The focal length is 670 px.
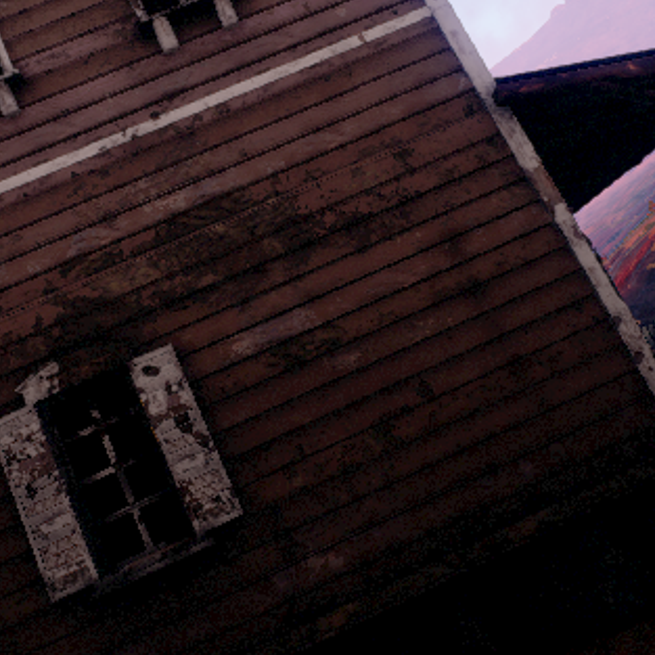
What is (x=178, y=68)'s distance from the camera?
553cm

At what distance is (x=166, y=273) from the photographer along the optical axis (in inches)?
203

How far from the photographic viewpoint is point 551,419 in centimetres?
525

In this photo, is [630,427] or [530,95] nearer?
[630,427]

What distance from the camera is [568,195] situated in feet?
28.9

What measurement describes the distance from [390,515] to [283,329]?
5.18ft

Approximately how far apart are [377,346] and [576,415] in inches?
61.2

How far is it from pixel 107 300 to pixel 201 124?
5.44 ft

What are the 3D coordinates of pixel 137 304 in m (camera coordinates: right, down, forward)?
(-1.50, -0.18, 5.10)

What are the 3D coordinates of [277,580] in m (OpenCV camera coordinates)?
(-0.38, 1.81, 4.81)

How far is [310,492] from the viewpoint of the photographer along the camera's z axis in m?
4.96

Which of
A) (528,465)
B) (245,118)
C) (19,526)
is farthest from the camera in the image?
(245,118)

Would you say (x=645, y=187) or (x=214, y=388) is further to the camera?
(x=645, y=187)

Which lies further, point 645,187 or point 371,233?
point 645,187

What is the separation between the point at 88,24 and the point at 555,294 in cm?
447

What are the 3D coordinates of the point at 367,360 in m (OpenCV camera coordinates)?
(0.28, 0.25, 5.18)

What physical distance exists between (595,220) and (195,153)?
80.4 metres

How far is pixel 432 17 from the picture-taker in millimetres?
5851

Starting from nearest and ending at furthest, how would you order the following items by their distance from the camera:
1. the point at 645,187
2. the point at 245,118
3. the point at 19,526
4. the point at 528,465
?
the point at 19,526, the point at 528,465, the point at 245,118, the point at 645,187

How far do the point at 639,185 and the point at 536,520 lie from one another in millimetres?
79044

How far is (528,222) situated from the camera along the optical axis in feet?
18.2

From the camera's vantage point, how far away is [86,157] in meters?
5.29

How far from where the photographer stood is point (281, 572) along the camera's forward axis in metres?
4.83
